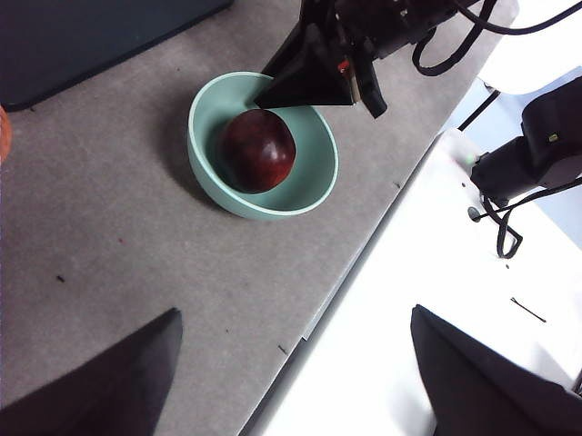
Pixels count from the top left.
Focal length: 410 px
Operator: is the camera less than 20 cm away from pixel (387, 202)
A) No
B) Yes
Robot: A) No
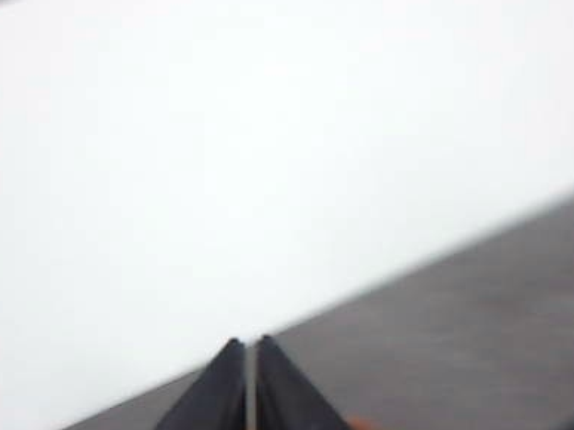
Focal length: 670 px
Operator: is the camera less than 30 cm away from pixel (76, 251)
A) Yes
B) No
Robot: B) No
